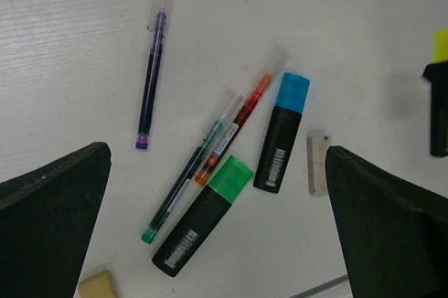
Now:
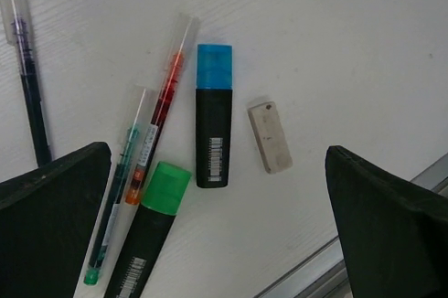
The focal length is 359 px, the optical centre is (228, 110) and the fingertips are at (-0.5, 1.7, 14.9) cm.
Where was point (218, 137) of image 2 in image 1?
[283, 150]
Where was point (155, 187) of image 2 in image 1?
[223, 175]
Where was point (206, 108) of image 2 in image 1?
[279, 122]
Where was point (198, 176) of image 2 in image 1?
[256, 178]
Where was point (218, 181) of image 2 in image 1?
[273, 187]
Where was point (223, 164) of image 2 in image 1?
[280, 174]
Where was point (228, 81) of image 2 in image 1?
[300, 107]
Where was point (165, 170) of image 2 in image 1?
[235, 163]
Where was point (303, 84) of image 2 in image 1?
[355, 130]
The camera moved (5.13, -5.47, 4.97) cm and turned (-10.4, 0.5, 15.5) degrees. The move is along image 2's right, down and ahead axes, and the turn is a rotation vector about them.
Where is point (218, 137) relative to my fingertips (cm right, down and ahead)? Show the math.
Match in image 1: (283, 150)
Lens distortion: small
Without the rotation = (283, 150) rotated by (10.4, -0.5, -15.5) degrees = (280, 70)
Disparity in y = 70 − 137 = -67 px
Pixels from centre = 70 − 110 = -40 px
Depth = (focal length × move down − pixels from centre × move ahead) ÷ disparity = (359 × (-5.47) − (-40) × 4.97) ÷ (-67) = (-1963.73 − (-198.8)) ÷ (-67) = -1764.93 ÷ (-67) = 26.3 cm
Right of the camera = (x − centre x) × depth ÷ focal length = (218 − 228) × 26.3 ÷ 359 = -0.7 cm
Down from the camera = (y − centre y) × depth ÷ focal length = (137 − 110) × 26.3 ÷ 359 = 2.0 cm
From the fingertips = (right, down, depth) − fingertips = (-0.7, 2.0, 26.3) − (-0.5, 1.7, 14.9) = (-0.2, 0.3, 11.4) cm
Between the fingers? no
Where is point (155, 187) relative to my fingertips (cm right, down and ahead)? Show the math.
Match in image 1: (223, 175)
Lens distortion: small
Without the rotation = (223, 175) rotated by (10.4, -0.5, -15.5) degrees = (229, 109)
Disparity in y = 109 − 187 = -78 px
Pixels from centre = 109 − 110 = -1 px
Depth = (focal length × move down − pixels from centre × move ahead) ÷ disparity = (359 × (-5.47) − (-1) × 4.97) ÷ (-78) = (-1963.73 − (-4.97)) ÷ (-78) = -1958.76 ÷ (-78) = 25.1 cm
Right of the camera = (x − centre x) × depth ÷ focal length = (155 − 228) × 25.1 ÷ 359 = -5.1 cm
Down from the camera = (y − centre y) × depth ÷ focal length = (187 − 110) × 25.1 ÷ 359 = 5.4 cm
From the fingertips = (right, down, depth) − fingertips = (-5.1, 5.4, 25.1) − (-0.5, 1.7, 14.9) = (-4.6, 3.7, 10.2) cm
Between the fingers? no
